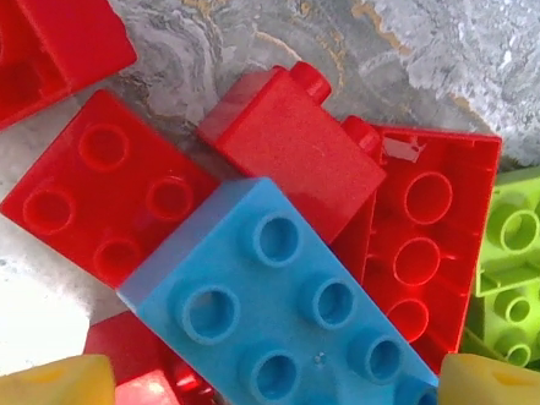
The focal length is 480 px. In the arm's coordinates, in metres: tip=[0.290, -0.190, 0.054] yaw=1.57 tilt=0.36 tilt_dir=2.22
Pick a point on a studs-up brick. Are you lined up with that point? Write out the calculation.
Studs-up brick: pixel (244, 290)
Spot straight below the gripper: (274, 380)
Error right in the image: about -0.005 m
Error up in the image: about 0.019 m
Image right, in the arm's axes = (cos(yaw), sin(yaw)) = (cos(1.57), sin(1.57)) = (0.001, 1.000)
Image up, in the arm's axes = (-sin(yaw), cos(yaw)) = (-1.000, 0.001)
Move = error right * image right + error up * image up = -0.005 * (0.001, 1.000) + 0.019 * (-1.000, 0.001) = (-0.019, -0.005) m
Target = tip + move = (0.290, -0.190) + (-0.019, -0.005) = (0.271, -0.195) m
Length of the move = sqrt((-0.019)^2 + (-0.005)^2) = 0.01965 m
Lined up (within 0.02 m)? 0.01965 < 0.02, so yes
